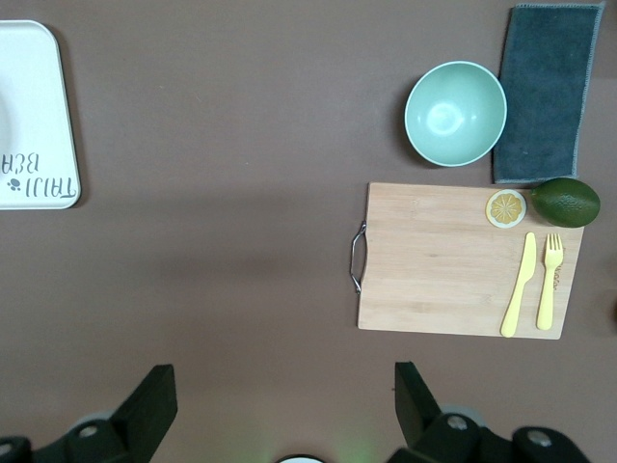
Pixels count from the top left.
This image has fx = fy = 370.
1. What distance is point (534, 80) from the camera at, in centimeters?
Looks like 51.9 centimeters.
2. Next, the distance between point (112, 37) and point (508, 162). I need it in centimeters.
Looks like 60.0 centimeters.
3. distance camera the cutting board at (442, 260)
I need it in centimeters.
Roughly 57.5 centimeters.
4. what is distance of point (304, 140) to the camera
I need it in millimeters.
Estimated at 549 millimeters.
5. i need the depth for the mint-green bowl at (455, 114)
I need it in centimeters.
52.8 centimeters, roughly.
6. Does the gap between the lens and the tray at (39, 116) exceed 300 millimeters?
yes
